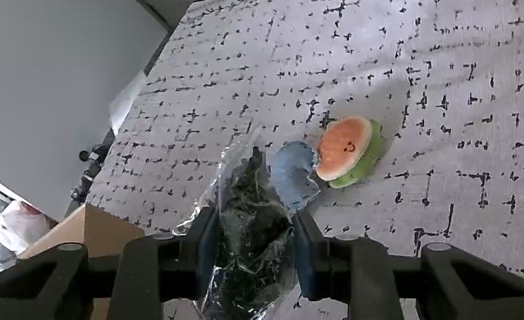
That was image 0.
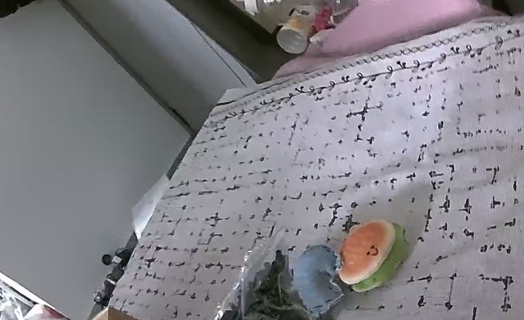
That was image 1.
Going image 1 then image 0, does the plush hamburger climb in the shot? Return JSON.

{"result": "yes"}

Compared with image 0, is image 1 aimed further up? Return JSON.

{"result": "yes"}

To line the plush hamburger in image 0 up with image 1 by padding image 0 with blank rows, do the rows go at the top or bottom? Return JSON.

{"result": "top"}

